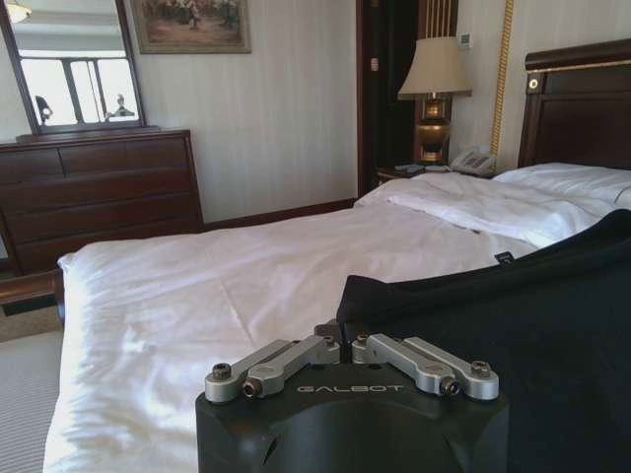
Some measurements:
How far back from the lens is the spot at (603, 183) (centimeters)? It's roughly 145.4 centimeters from the lens.
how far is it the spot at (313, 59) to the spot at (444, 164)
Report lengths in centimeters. Roughly 153.9 centimeters in a straight line.
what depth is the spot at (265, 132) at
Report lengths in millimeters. Estimated at 3213 millimeters.
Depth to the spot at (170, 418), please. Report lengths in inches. Around 21.3 inches.
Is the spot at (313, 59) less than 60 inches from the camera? no
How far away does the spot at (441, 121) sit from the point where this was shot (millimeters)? 2317 millimeters.
